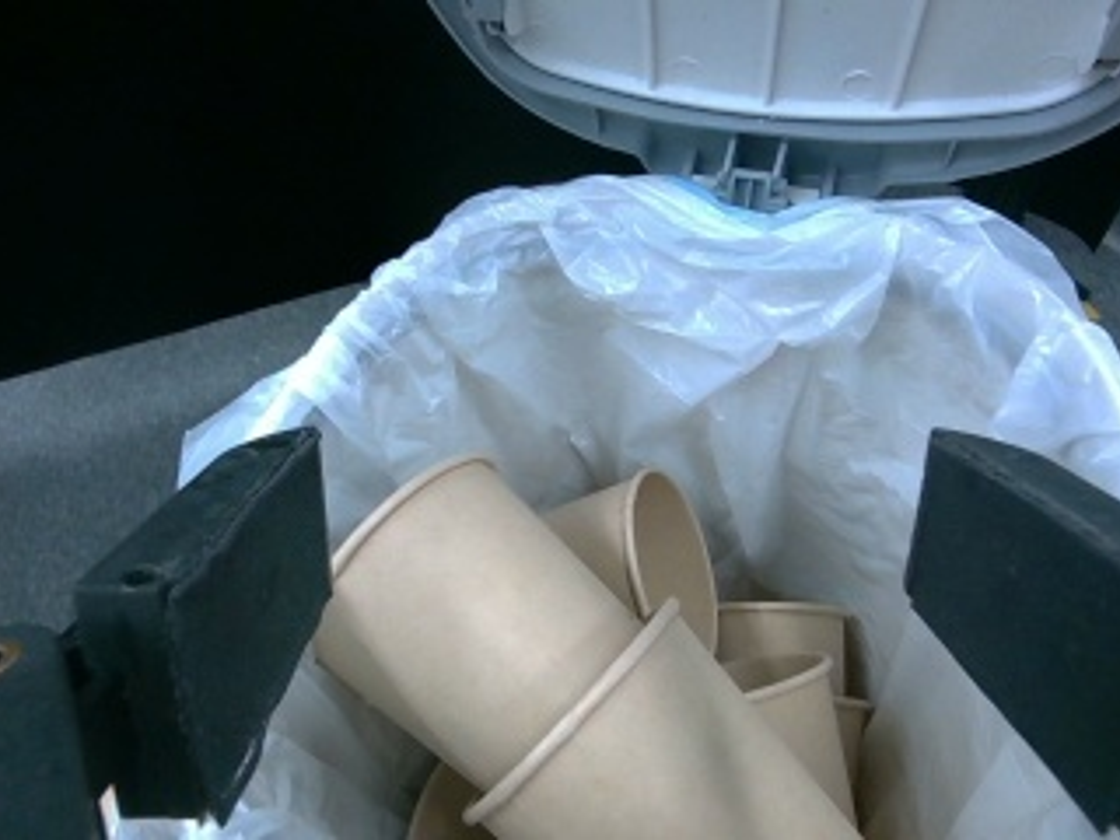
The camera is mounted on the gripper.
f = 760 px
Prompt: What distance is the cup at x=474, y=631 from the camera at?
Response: About 0.172m from the camera.

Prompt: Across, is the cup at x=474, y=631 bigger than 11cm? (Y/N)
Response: N

